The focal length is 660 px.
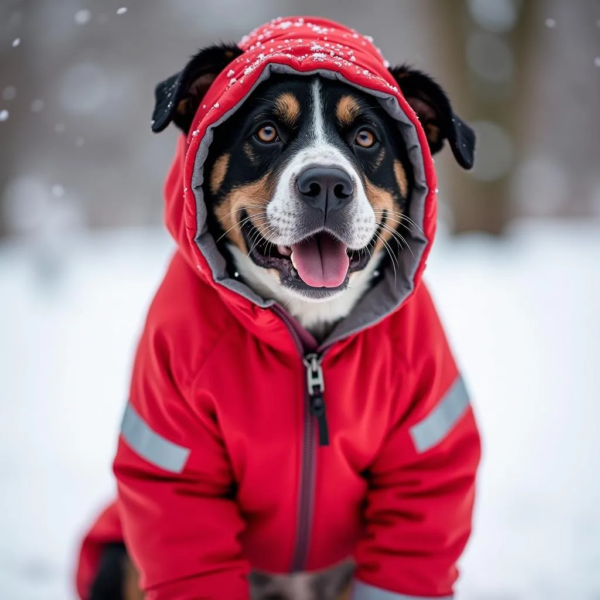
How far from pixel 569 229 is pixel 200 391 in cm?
623

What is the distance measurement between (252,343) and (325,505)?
60cm

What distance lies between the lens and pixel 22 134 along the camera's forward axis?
22.3ft

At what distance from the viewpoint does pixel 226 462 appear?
6.79 ft

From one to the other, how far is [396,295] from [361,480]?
2.08 feet

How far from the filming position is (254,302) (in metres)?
1.93

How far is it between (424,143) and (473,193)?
4.92 metres

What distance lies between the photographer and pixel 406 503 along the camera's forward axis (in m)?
2.07

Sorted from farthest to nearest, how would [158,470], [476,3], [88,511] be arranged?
[476,3] > [88,511] > [158,470]

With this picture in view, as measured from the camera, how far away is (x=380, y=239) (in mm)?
2061

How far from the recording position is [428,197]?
6.59 feet

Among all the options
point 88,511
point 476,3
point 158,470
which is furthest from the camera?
point 476,3

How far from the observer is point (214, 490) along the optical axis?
2068mm

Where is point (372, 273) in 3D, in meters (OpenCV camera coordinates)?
(0.24, -0.09, 2.19)

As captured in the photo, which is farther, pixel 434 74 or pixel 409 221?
pixel 434 74

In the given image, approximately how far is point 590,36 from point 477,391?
4.51 m

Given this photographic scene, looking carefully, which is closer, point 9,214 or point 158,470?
point 158,470

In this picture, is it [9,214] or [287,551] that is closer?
[287,551]

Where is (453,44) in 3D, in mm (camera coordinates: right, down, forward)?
(1443, -2403, 6172)

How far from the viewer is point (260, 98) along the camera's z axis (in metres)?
2.02

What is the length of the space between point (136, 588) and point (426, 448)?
1.13 metres

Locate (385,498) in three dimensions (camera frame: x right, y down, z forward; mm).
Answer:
(279, 646, 2129)

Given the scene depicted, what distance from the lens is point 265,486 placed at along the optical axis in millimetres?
2078
